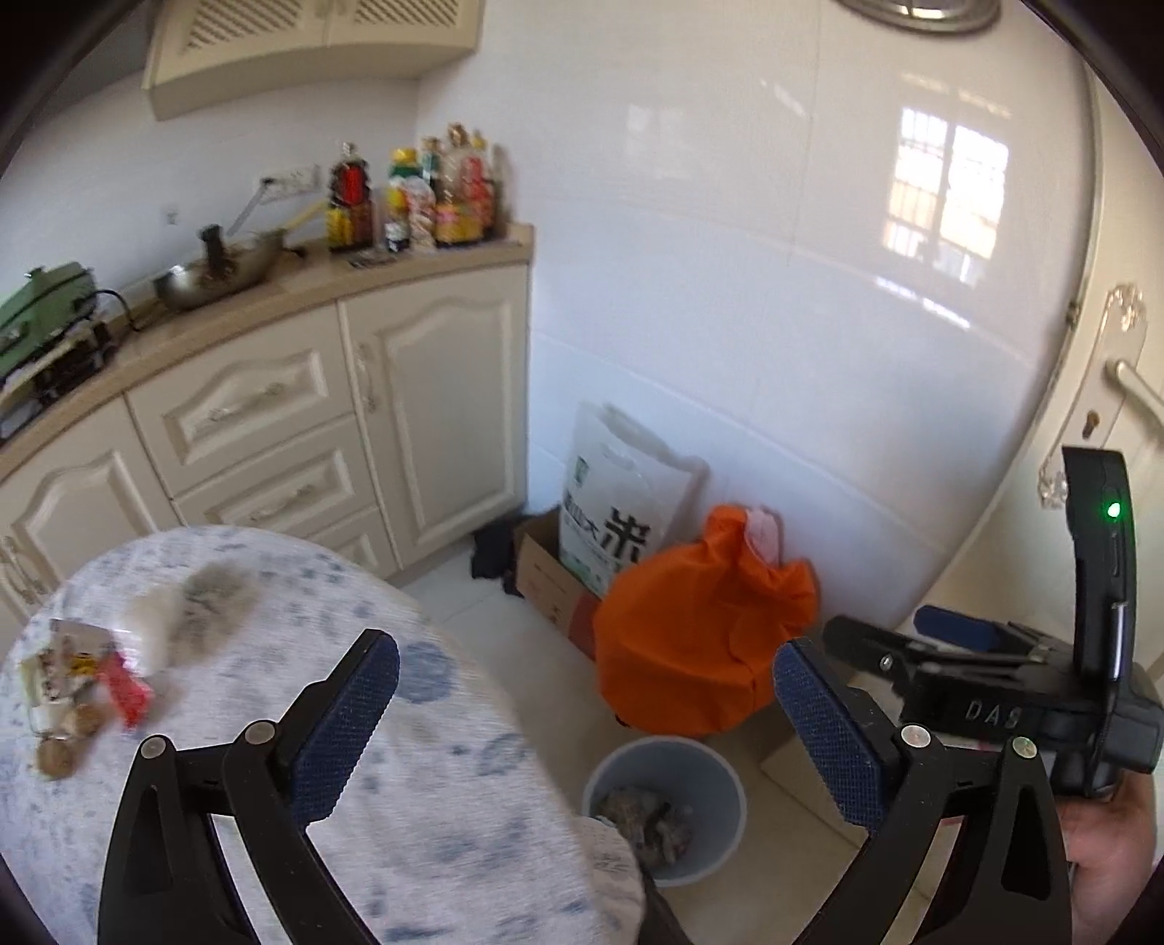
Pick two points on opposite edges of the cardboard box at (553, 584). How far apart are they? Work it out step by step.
Actual size: about 32.5 cm
Edge pixels: (525, 522), (585, 654)
Size in the image = sqrt((585 - 525)^2 + (654 - 522)^2) = 145 px
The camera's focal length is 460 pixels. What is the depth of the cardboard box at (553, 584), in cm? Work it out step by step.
Depth = focal length * actual size / size in the image = 460 * 32.5 / 145 = 103.1 cm
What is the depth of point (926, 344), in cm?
41.5
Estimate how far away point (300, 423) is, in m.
0.679
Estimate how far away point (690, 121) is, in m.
0.475
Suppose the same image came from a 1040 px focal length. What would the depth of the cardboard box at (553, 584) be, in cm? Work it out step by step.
Depth = focal length * actual size / size in the image = 1040 * 32.5 / 145 = 233.1 cm
